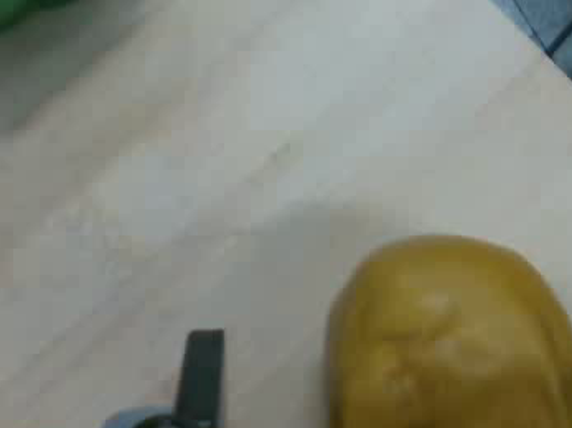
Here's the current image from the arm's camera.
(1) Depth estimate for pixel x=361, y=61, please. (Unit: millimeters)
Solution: 246
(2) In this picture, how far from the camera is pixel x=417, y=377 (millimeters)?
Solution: 182
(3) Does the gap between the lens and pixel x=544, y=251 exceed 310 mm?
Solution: No
